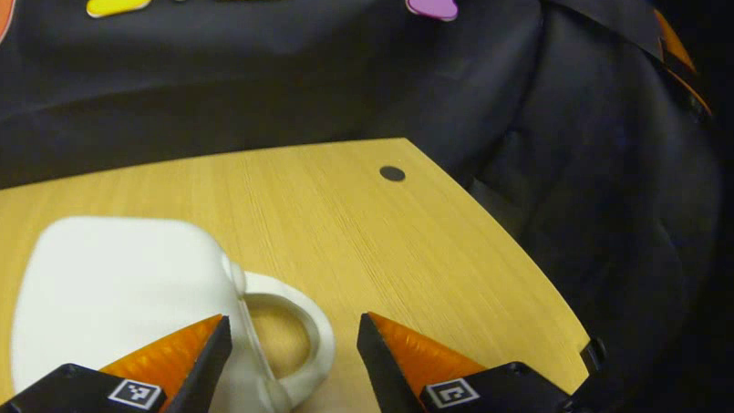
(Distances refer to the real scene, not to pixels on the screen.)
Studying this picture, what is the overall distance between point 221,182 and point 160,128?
16.0 cm

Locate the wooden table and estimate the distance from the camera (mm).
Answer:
(357, 232), 453 mm

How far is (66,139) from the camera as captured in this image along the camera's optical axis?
0.28 metres

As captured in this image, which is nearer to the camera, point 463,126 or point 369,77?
point 369,77

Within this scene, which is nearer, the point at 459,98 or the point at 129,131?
the point at 129,131

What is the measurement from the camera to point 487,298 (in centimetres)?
41.0

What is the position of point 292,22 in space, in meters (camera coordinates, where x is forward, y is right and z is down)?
(0.364, -0.100, -0.336)

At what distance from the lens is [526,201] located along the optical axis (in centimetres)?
80.1

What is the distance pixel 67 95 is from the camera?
0.759 feet

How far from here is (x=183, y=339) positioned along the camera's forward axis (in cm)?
9.4

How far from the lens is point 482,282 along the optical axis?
1.419ft

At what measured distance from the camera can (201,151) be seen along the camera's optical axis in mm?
458

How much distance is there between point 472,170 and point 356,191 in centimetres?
56.6

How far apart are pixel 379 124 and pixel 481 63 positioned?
1.098 feet

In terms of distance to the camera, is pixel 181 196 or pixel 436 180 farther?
pixel 436 180

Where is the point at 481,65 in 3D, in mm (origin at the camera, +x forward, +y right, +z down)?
(607, 311, -388)

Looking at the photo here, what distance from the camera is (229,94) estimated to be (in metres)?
0.41

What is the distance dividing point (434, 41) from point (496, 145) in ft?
1.58

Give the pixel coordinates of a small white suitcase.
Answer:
(120, 296)
